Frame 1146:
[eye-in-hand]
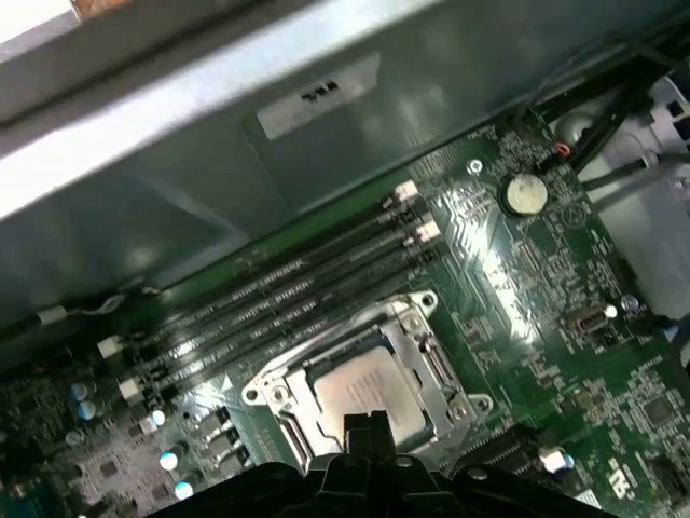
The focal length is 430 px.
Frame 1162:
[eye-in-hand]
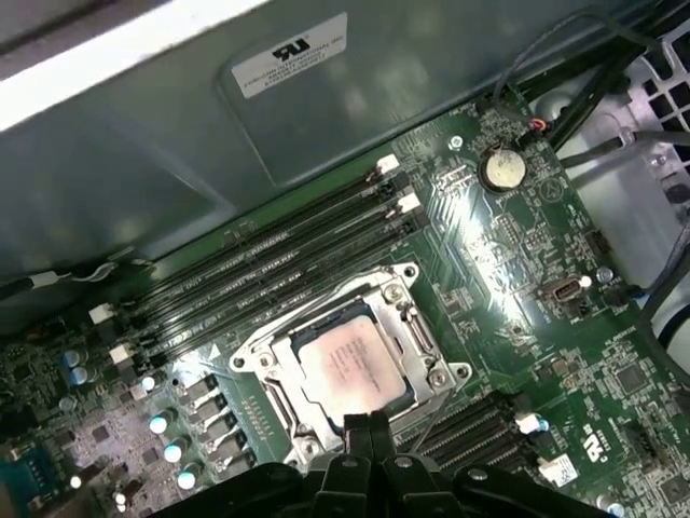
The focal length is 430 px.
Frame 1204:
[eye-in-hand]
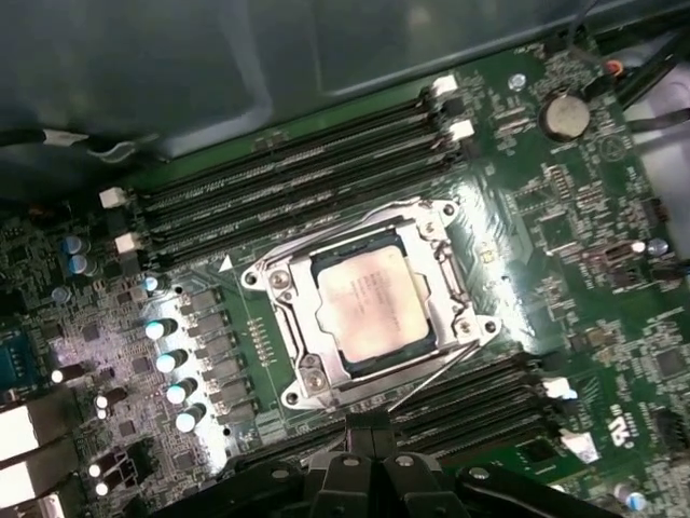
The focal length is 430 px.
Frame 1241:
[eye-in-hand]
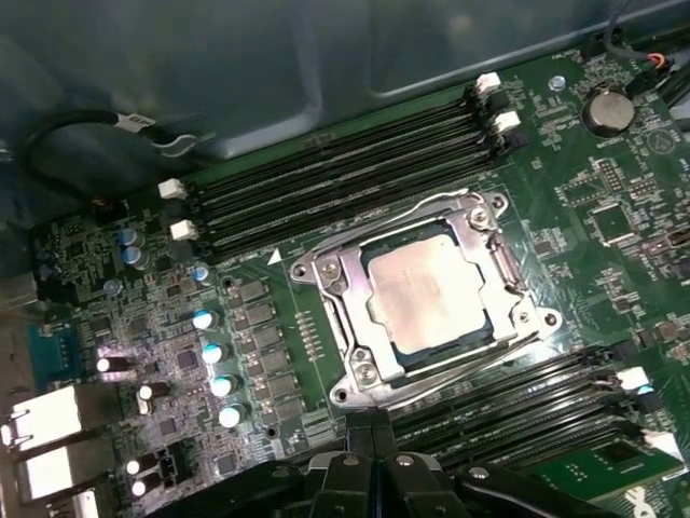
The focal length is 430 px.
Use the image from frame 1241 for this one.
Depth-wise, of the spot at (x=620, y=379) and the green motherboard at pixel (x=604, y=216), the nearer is the spot at (x=620, y=379).
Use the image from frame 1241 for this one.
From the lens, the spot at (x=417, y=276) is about 18.0 centimetres away.
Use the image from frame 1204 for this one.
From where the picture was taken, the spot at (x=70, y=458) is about 18.0 centimetres away.
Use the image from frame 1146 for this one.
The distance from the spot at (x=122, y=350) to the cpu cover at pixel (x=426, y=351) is 13.6 centimetres.
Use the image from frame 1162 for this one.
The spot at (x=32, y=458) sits 19.9 centimetres from the camera.
